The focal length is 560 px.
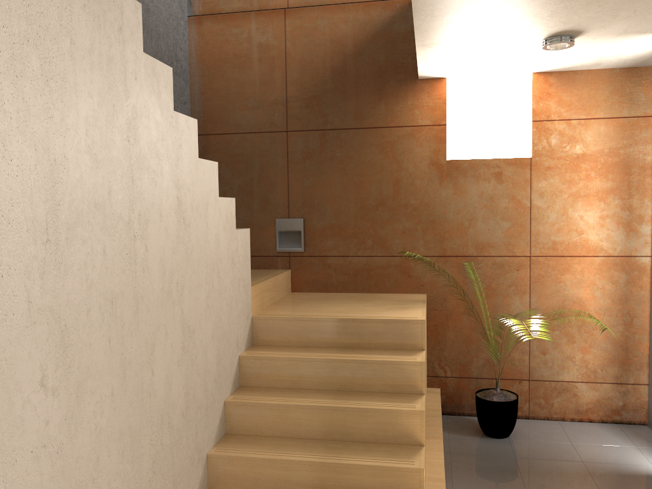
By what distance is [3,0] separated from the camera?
146cm

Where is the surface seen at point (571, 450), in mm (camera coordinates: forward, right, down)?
(3642, 1583, 1329)

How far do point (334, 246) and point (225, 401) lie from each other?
1.70m

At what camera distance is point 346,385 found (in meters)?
3.13

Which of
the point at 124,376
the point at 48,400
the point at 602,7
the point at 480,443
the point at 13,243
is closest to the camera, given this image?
the point at 13,243

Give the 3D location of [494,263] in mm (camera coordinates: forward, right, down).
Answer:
(4157, 1240, 138)

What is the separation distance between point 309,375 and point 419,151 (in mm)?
1930

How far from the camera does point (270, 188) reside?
4.43 metres

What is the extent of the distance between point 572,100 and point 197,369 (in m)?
3.14

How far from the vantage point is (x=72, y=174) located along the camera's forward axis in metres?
1.74

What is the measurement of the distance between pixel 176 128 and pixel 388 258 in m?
2.25

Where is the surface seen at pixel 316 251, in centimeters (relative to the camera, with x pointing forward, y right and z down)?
(439, -8, 6)

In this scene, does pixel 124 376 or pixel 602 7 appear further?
pixel 602 7

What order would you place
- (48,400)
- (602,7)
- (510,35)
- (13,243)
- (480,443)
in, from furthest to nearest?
(480,443)
(510,35)
(602,7)
(48,400)
(13,243)

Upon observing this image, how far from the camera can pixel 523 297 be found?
414cm

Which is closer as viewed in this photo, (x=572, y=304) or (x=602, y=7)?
(x=602, y=7)

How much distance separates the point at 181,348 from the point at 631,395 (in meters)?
3.28

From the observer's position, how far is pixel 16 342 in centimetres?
150

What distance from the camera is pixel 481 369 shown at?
4222 millimetres

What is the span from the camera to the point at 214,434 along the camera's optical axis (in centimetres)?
286

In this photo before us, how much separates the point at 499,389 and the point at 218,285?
215 centimetres

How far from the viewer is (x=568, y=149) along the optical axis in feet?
13.2

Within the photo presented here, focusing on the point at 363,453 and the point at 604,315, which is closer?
the point at 363,453
